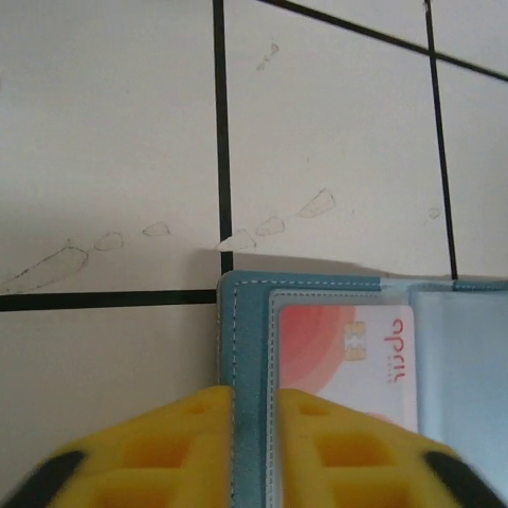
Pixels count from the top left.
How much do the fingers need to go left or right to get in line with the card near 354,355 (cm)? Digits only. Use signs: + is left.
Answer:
-2.8
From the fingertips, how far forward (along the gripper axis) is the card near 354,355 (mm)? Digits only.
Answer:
23
